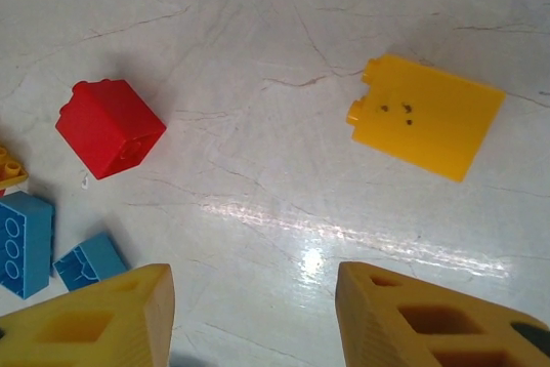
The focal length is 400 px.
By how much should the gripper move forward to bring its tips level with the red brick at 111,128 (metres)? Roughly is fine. 0.11 m
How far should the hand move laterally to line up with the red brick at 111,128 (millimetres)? left: 67 mm
